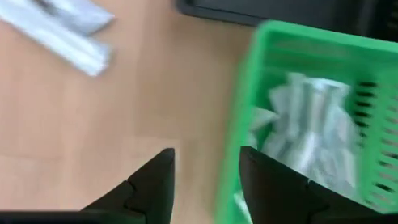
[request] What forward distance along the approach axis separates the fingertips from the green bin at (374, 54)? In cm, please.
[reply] Roughly 4.6 centimetres ahead of the tips.
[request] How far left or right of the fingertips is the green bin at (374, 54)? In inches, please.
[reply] Best guess: 3.7 inches right.
